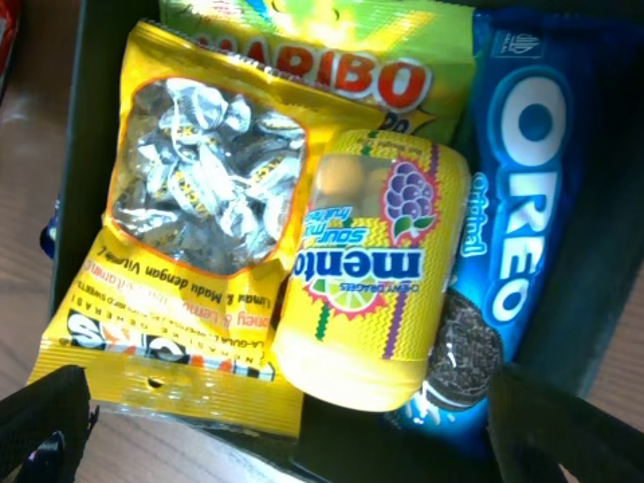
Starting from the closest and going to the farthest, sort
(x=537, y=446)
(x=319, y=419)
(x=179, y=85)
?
(x=537, y=446)
(x=179, y=85)
(x=319, y=419)

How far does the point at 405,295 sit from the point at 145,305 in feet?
0.313

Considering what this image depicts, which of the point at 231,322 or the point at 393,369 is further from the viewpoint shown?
the point at 231,322

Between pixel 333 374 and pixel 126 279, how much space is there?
85mm

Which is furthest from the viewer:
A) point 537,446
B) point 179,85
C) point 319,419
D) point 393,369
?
point 319,419

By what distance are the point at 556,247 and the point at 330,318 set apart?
89 mm

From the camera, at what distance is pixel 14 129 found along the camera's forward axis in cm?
26.4

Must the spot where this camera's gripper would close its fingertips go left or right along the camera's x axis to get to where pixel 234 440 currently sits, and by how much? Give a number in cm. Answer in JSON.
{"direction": "left", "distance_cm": 2.4}

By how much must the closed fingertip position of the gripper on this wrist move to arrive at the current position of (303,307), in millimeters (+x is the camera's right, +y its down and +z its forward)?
(3, -12, 53)

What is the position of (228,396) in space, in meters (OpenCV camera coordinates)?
(-0.037, 0.062, 0.171)

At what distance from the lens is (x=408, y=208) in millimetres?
141

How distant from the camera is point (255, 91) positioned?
16.7 cm

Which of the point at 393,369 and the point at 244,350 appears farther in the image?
the point at 244,350

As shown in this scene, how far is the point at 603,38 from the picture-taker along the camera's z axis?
0.153m

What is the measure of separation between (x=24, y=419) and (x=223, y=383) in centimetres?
10.8

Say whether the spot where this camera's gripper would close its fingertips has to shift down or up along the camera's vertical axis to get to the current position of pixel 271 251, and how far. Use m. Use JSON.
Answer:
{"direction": "up", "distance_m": 0.030}

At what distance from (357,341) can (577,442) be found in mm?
75

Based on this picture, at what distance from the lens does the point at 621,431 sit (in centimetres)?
6.8

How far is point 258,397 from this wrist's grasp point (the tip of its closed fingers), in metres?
0.086

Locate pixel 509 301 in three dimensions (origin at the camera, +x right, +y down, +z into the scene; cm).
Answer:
(6.8, 2.2, 16.6)

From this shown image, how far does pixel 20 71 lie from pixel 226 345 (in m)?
0.231

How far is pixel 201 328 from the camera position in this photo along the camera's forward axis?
16.2 cm

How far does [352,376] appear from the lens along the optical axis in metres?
0.142

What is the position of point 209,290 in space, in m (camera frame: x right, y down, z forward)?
(-0.043, 0.019, 0.164)

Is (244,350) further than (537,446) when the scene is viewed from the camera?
Yes

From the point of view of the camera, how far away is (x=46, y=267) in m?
0.276

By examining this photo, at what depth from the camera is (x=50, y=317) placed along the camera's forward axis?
0.570ft
